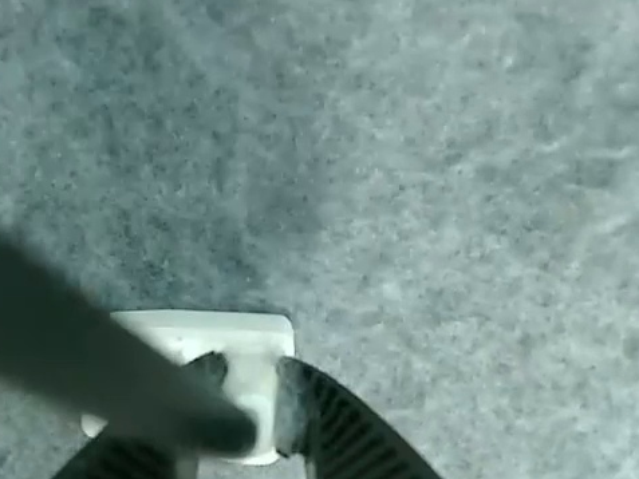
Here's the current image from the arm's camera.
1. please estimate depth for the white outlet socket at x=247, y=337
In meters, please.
Maybe 0.142 m.
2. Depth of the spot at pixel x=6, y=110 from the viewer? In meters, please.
That's 0.150 m.
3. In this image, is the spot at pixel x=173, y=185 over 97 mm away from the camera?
Yes.
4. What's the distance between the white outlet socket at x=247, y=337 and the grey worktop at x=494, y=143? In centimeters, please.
I'd say 7.6 cm.
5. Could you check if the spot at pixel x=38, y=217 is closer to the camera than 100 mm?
No.
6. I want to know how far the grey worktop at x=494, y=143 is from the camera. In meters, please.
0.150 m or so.
